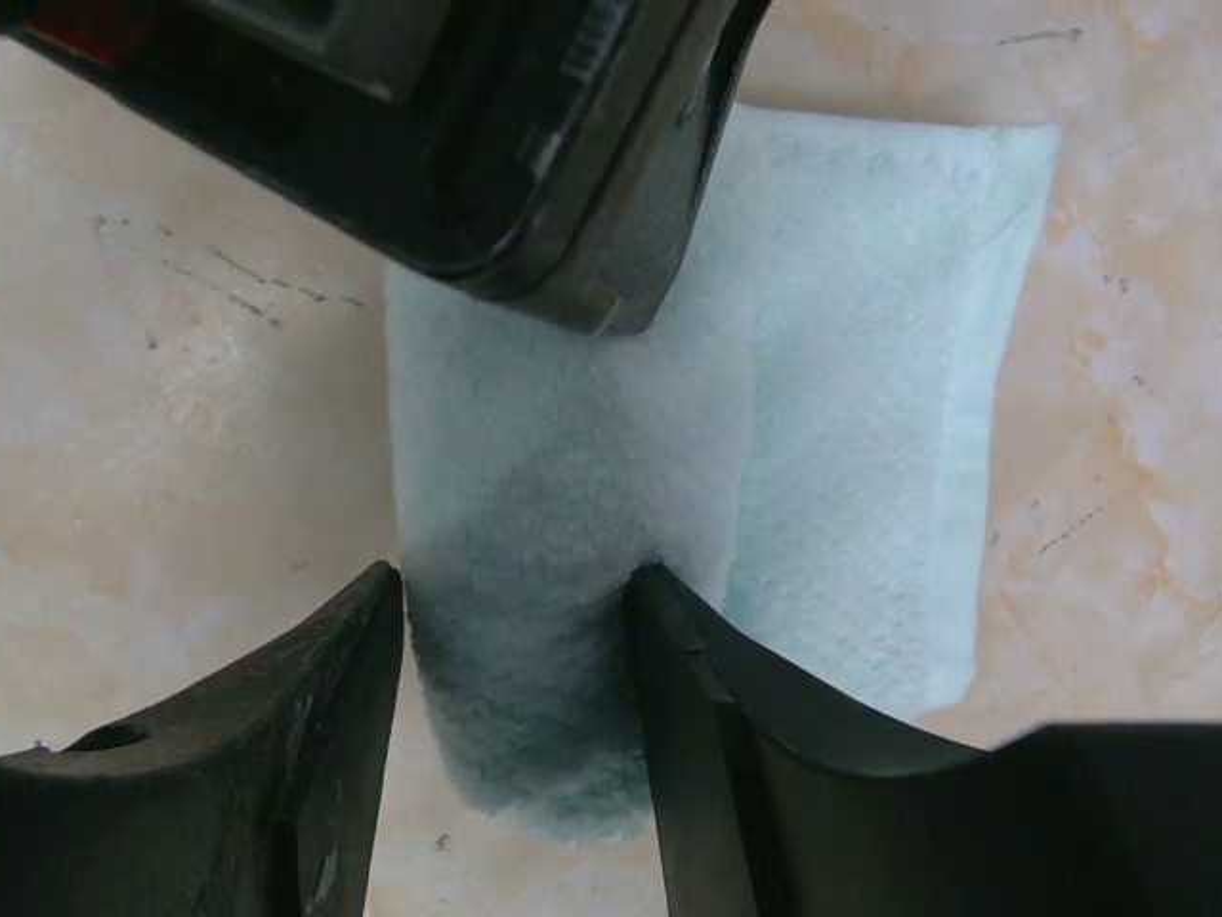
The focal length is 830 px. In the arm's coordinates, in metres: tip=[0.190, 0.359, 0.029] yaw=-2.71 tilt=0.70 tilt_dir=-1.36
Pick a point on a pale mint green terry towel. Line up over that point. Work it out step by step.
Pale mint green terry towel: at (747, 447)
Spot straight below the gripper: (521, 577)
Offset right in the image ≈ 0.044 m
Offset up in the image ≈ 0.023 m
Image right, in the arm's axes = (cos(yaw), sin(yaw)) = (cos(-2.71), sin(-2.71)) = (-0.908, -0.418)
Image up, in the arm's axes = (-sin(yaw), cos(yaw)) = (0.418, -0.908)
Move = offset right · image right + offset up · image up = 0.044 · (-0.908, -0.418) + 0.023 · (0.418, -0.908) = (-0.030, -0.039) m
New position = tip + move = (0.190, 0.359) + (-0.030, -0.039) = (0.160, 0.320) m
Length of the move = √((-0.030)² + (-0.039)²) = 0.049 m
Lined up to begin with (within 0.02 m)? 0.049 ≥ 0.02, so no
